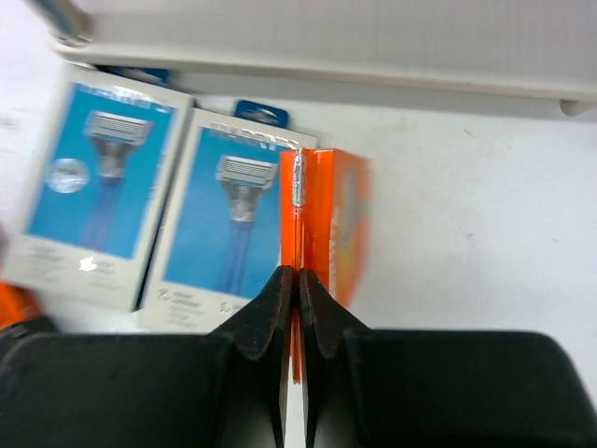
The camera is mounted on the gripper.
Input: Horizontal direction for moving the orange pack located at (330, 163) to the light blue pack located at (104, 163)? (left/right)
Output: left
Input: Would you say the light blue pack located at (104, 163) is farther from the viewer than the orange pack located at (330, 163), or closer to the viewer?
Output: farther
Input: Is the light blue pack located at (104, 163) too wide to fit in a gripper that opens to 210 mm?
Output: no
